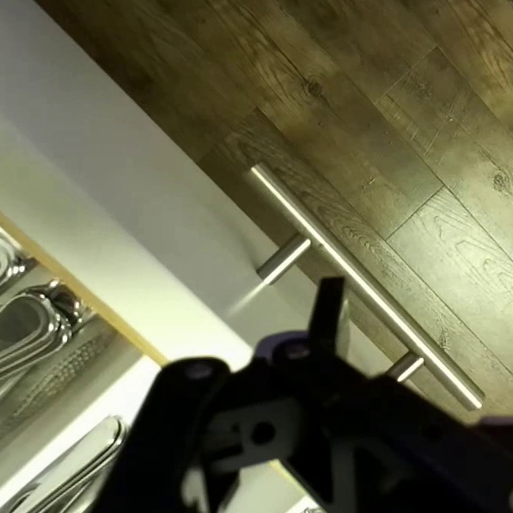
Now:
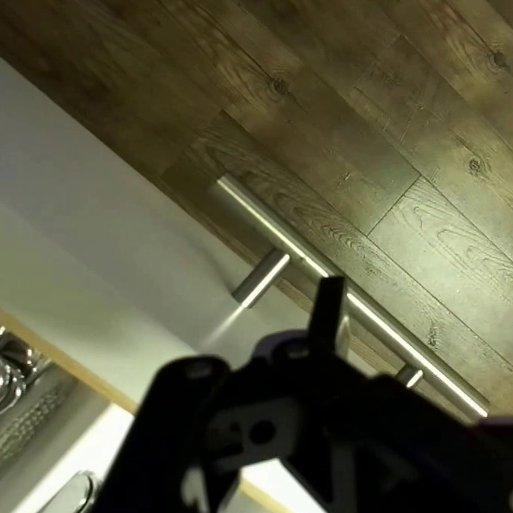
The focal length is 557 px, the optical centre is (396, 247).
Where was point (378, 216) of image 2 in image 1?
[398, 222]
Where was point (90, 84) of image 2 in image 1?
[136, 74]
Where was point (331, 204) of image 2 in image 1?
[353, 206]
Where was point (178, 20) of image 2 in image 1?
[223, 19]
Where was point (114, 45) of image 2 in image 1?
[160, 39]
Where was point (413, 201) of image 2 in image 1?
[434, 210]
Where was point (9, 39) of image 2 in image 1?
[65, 27]
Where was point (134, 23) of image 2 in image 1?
[181, 19]
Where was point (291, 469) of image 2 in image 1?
on the gripper
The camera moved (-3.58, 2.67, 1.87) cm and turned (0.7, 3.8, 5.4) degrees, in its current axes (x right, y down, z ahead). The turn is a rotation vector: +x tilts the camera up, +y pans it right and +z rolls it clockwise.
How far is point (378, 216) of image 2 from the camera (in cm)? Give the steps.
Match in image 1: (398, 222)
Lens distortion: small
Without the rotation = (398, 222) rotated by (-0.7, -3.8, -5.4) degrees = (359, 230)
Shift in x = 359 − 378 = -19 px
Pixels from centre = 359 − 396 = -37 px
Depth = (focal length × move right − pixels from centre × move ahead) / shift = (557 × (-3.58) − (-37) × 1.87) / (-19) = (-1994.06 − (-69.19)) / (-19) = -1924.87 / (-19) = 101.3 cm
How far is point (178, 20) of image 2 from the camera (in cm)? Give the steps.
Match in image 1: (223, 19)
Lens distortion: small
Without the rotation = (223, 19) rotated by (-0.7, -3.8, -5.4) degrees = (162, 41)
Shift in y = 41 − 20 = 21 px
Pixels from centre = 41 − 247 = -206 px
Depth = (focal length × move down − pixels from centre × move ahead) / shift = (557 × 2.67 − (-206) × 1.87) / 21 = (1487.19 − (-385.22)) / 21 = 1872.41 / 21 = 89.2 cm
